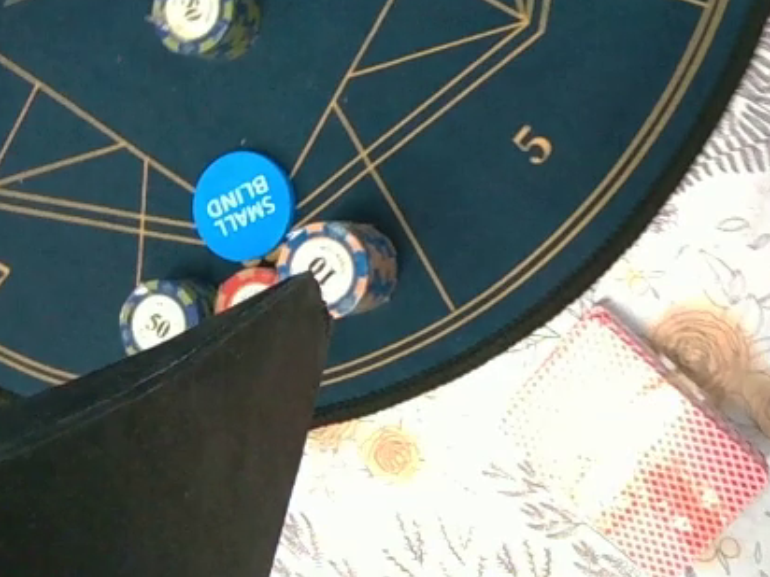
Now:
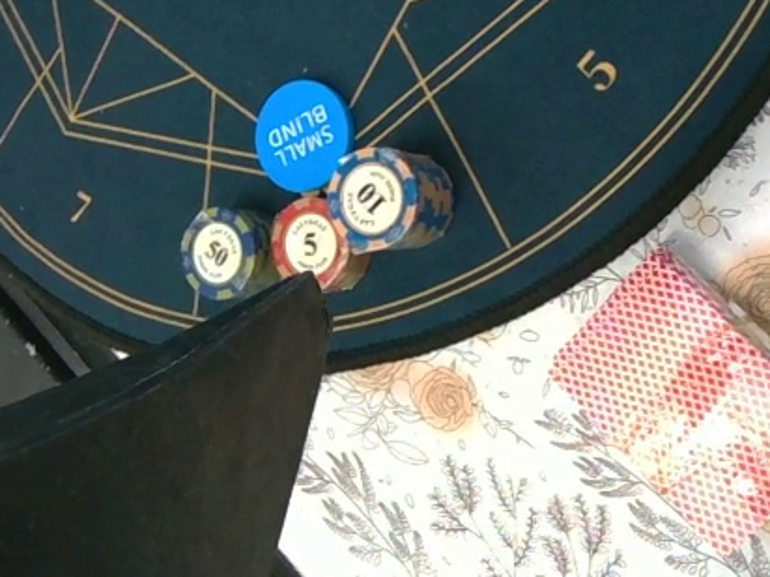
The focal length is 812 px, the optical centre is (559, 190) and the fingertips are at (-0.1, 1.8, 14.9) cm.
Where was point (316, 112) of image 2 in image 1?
[257, 183]
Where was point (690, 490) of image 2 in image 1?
[631, 528]
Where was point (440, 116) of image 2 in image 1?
[382, 187]
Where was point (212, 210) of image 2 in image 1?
[151, 282]
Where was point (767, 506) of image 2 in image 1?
[700, 539]
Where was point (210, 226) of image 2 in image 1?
[150, 299]
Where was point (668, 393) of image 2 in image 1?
[607, 440]
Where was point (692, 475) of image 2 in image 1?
[633, 515]
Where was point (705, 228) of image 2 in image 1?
[635, 288]
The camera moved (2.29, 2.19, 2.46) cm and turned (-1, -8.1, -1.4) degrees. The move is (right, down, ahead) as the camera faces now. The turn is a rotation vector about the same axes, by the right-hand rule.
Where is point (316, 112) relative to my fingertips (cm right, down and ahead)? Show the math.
Same point in image 1: (257, 183)
Lens distortion: small
Corrected for the turn = (257, 183) rotated by (1, 8.1, 1.4) degrees = (382, 164)
Parallax in x = 382 - 316 = 66 px
Pixels from centre = 382 - 559 = -177 px
Depth = (focal length * move right - pixels from centre * move ahead) / parallax = (812 * 2.29 - (-177) * 2.46) / 66 = (1859.48 - (-435.42)) / 66 = 2294.9 / 66 = 34.8 cm
Right of the camera = (x - centre x) * depth / focal length = (316 - 559) * 34.8 / 812 = -10.4 cm
Down from the camera = (y - centre y) * depth / focal length = (112 - 190) * 34.8 / 812 = -3.3 cm
From the fingertips = (right, down, depth) - fingertips = (-10.4, -3.3, 34.8) - (-0.1, 1.8, 14.9) = (-10.3, -5.1, 19.9) cm
Between the fingers? no
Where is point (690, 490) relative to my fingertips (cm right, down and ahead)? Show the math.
Same point in image 1: (631, 528)
Lens distortion: small
Corrected for the turn = (631, 528) rotated by (1, 8.1, 1.4) degrees = (740, 522)
Parallax in x = 740 - 690 = 50 px
Pixels from centre = 740 - 559 = 181 px
Depth = (focal length * move right - pixels from centre * move ahead) / parallax = (812 * 2.29 - 181 * 2.46) / 50 = (1859.48 - 445.26) / 50 = 1414.22 / 50 = 28.3 cm
Right of the camera = (x - centre x) * depth / focal length = (690 - 559) * 28.3 / 812 = 4.6 cm
Down from the camera = (y - centre y) * depth / focal length = (490 - 190) * 28.3 / 812 = 10.5 cm
From the fingertips = (right, down, depth) - fingertips = (4.6, 10.5, 28.3) - (-0.1, 1.8, 14.9) = (4.7, 8.7, 13.4) cm
Between the fingers? no
